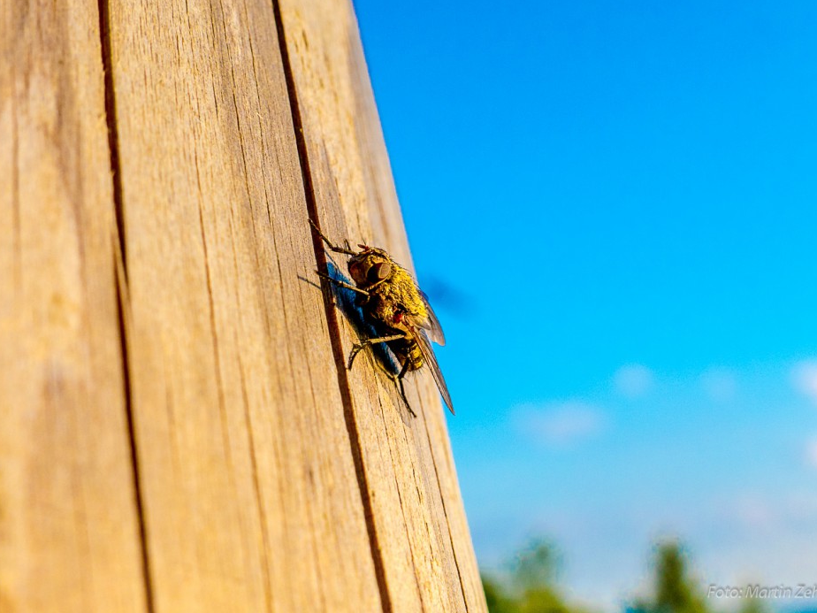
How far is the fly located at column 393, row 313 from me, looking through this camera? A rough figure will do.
about 6 cm
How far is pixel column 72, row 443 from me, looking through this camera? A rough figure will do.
about 3 cm
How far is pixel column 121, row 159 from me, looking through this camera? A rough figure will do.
about 4 cm
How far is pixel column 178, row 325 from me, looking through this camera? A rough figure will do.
about 4 cm
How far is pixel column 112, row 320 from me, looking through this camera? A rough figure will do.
about 4 cm
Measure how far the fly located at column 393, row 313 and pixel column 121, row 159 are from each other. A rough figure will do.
about 2 cm
